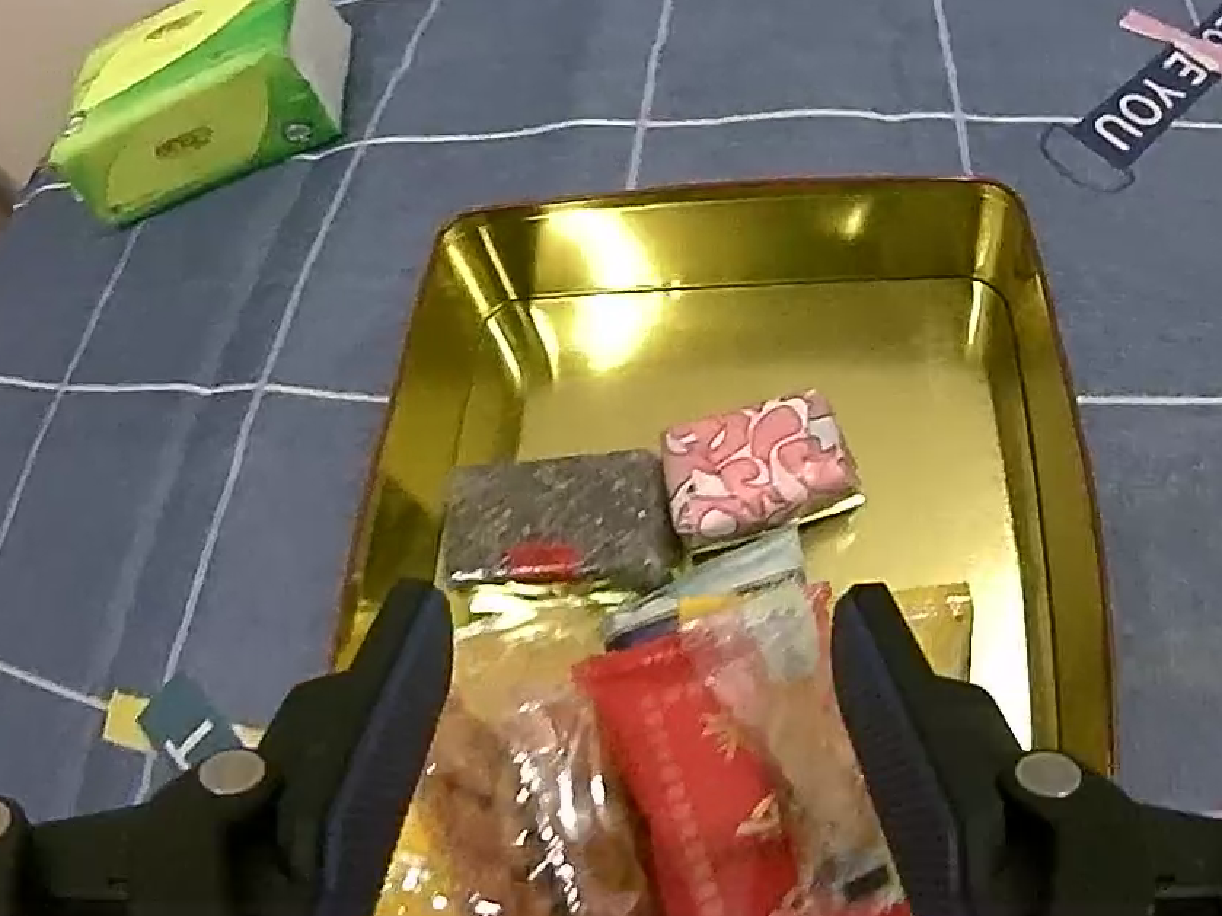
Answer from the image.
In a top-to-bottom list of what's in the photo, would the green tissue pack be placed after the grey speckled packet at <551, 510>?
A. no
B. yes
A. no
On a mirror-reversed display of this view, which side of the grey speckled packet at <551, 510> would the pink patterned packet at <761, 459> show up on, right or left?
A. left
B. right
A. left
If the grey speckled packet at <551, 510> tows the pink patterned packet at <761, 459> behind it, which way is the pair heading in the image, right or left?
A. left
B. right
A. left
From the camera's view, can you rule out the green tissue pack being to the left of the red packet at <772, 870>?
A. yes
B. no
B. no
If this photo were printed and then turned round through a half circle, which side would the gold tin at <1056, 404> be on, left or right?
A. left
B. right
A. left
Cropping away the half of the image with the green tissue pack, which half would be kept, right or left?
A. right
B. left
A. right
